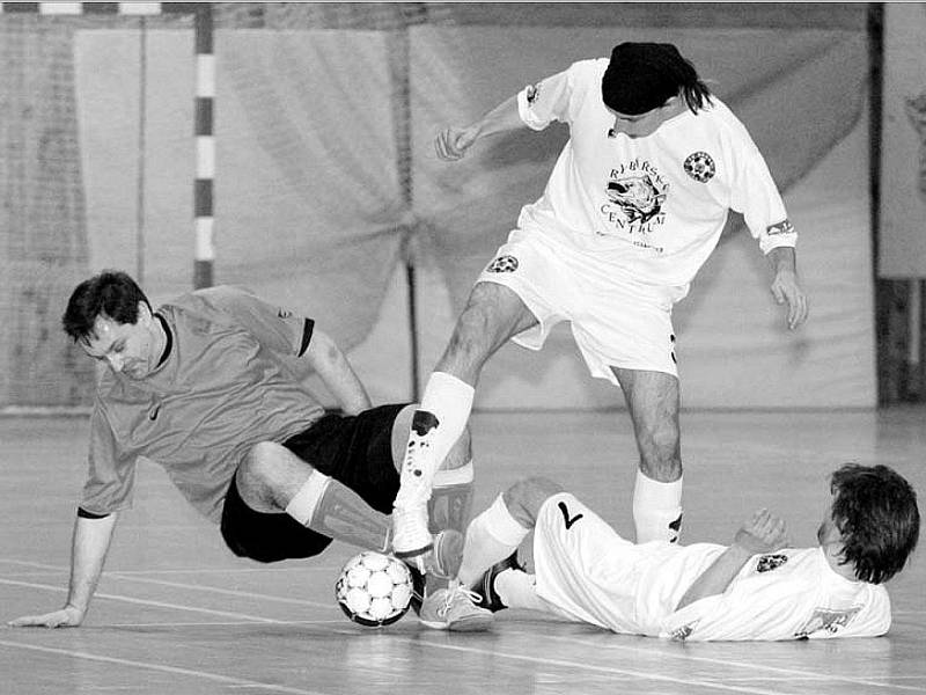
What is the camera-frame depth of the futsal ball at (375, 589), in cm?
1132.0
